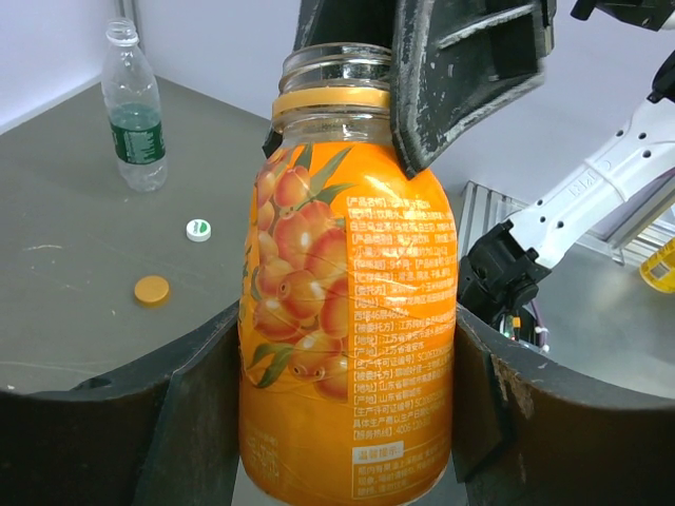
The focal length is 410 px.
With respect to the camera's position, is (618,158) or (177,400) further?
(618,158)

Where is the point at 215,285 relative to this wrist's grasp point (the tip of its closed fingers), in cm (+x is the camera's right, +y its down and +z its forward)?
(-16.4, 2.1, 37.8)

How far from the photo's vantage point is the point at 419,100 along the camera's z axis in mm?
100

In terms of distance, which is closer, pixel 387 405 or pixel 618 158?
pixel 387 405

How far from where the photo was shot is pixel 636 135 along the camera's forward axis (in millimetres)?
406

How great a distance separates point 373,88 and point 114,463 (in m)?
0.09

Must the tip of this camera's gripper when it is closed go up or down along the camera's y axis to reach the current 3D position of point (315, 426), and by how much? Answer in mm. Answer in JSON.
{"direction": "down", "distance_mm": 21}

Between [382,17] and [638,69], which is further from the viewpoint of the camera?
[638,69]

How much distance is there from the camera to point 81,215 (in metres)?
0.55

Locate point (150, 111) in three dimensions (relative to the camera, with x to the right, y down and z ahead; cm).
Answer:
(-24.2, -17.9, 51.3)

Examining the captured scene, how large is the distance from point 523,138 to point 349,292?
0.73 m

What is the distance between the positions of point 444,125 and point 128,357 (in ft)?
1.46

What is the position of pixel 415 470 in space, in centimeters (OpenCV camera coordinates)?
(1.8, 5.3, 10.0)

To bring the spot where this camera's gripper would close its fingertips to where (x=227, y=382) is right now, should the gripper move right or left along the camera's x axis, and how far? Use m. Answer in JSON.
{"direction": "left", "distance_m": 0.032}

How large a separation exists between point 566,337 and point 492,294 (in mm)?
204

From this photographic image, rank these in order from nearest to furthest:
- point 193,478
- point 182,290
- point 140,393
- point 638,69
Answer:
point 140,393
point 193,478
point 182,290
point 638,69

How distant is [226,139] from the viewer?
72.9 cm

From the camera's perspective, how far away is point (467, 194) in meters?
0.78

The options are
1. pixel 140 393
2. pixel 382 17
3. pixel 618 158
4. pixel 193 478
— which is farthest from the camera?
pixel 618 158

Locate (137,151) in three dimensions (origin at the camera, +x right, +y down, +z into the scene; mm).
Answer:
(-270, -135, 538)

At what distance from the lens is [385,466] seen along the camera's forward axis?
96 millimetres

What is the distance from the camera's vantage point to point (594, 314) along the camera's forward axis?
0.66 metres

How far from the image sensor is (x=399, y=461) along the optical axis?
9.7 centimetres

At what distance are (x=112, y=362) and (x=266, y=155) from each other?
406 mm

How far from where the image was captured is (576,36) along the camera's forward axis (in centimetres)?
59.6

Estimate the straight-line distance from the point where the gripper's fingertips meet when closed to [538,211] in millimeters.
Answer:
389

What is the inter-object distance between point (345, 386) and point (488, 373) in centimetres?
3.2
